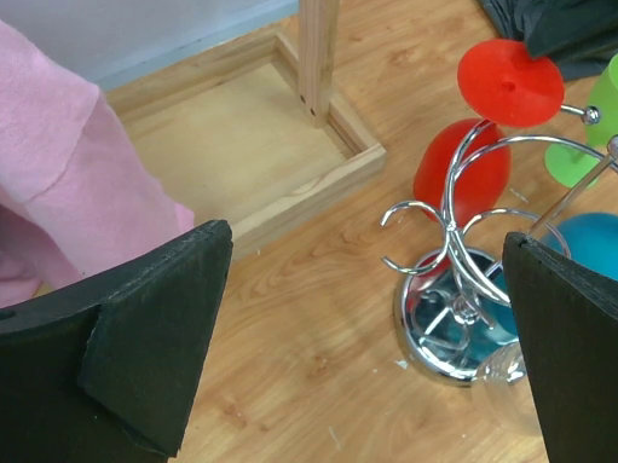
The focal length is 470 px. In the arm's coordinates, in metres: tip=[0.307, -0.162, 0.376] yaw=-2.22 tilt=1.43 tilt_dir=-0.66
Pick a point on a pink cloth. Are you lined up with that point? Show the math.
Pink cloth: at (69, 206)
Going straight down, the gripper lands at: (332, 392)
Error right in the picture: about -0.117 m
Error up in the picture: about 0.025 m
Picture right, in the arm's axes = (cos(yaw), sin(yaw)) = (cos(-2.22), sin(-2.22)) = (-0.605, -0.797)
Picture up, in the arm's axes = (-sin(yaw), cos(yaw)) = (0.797, -0.605)
Move = error right * picture right + error up * picture up = -0.117 * (-0.605, -0.797) + 0.025 * (0.797, -0.605) = (0.091, 0.078) m
New position = tip + move = (0.307, -0.162) + (0.091, 0.078) = (0.398, -0.084) m
Distance to move = sqrt(0.091^2 + 0.078^2) = 0.120 m
Lined up (within 0.02 m)? 0.120 >= 0.02, so no
